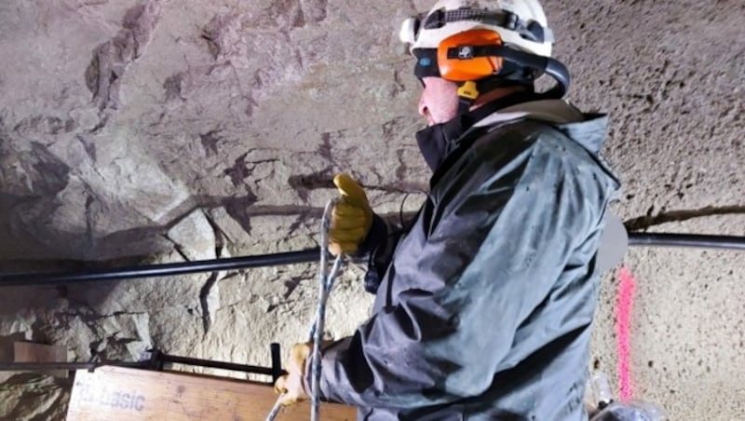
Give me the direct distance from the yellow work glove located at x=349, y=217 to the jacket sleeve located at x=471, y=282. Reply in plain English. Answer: roughly 0.50 meters
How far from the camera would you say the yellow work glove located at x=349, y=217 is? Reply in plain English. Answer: 2.01 meters or so.
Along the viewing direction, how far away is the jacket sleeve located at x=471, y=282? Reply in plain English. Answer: The camera is 1.56 meters from the jacket sleeve located at x=471, y=282.
